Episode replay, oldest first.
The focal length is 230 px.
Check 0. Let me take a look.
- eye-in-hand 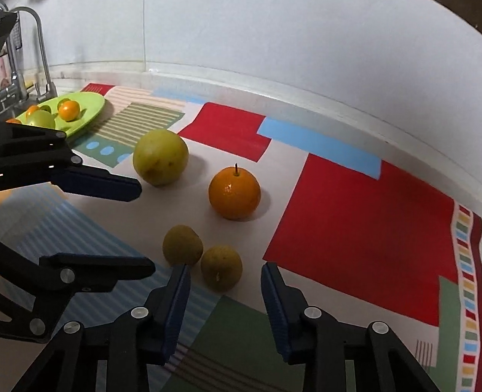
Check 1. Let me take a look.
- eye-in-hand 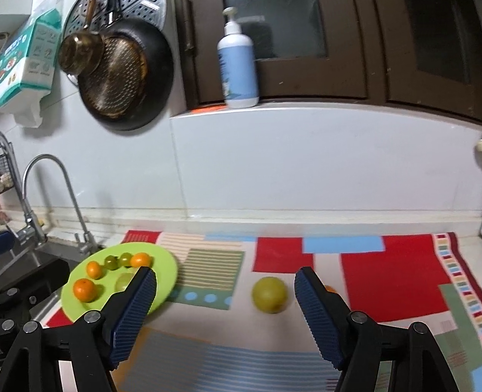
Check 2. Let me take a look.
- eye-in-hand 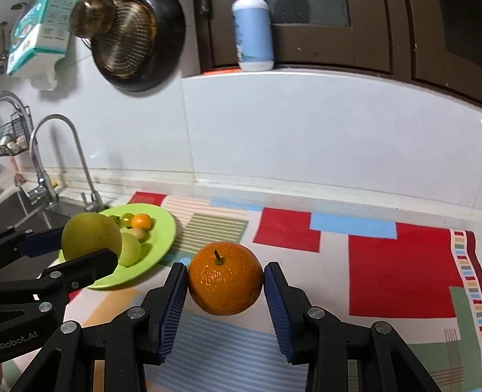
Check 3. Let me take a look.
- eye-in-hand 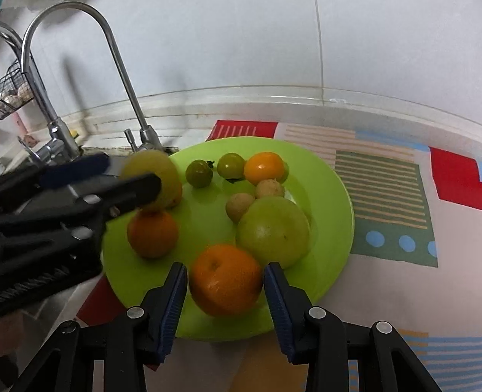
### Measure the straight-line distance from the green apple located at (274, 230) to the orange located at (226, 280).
Approximately 47 millimetres

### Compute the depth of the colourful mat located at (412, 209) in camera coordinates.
Approximately 183 millimetres

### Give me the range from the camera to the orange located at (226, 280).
Approximately 104 millimetres

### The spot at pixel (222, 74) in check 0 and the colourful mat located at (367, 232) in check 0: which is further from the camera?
The spot at pixel (222, 74) in check 0

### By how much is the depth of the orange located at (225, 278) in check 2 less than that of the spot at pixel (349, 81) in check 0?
135 millimetres

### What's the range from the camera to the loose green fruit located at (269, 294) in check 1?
Approximately 278 millimetres

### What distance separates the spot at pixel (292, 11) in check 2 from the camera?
Approximately 322 millimetres

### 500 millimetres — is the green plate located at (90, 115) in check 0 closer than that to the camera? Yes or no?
Yes

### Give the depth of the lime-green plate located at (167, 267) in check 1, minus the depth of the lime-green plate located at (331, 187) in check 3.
174 millimetres

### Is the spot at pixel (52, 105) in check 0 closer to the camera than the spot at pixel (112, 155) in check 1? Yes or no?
Yes

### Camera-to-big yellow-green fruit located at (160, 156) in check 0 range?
Approximately 178 millimetres

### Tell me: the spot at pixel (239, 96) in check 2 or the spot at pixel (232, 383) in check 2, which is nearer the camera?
The spot at pixel (232, 383) in check 2

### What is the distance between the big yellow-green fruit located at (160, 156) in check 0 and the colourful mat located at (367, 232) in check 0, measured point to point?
Approximately 190 millimetres

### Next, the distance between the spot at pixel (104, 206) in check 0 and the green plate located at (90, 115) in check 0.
Approximately 174 millimetres

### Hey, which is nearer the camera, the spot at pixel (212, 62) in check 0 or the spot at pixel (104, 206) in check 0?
The spot at pixel (104, 206) in check 0

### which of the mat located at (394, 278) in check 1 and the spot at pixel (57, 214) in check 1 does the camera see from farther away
The spot at pixel (57, 214) in check 1

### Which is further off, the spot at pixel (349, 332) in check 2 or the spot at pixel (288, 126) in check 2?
The spot at pixel (288, 126) in check 2

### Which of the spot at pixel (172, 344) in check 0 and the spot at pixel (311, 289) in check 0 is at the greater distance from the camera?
The spot at pixel (311, 289) in check 0

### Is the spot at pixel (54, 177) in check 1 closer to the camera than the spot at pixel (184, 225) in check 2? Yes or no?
No

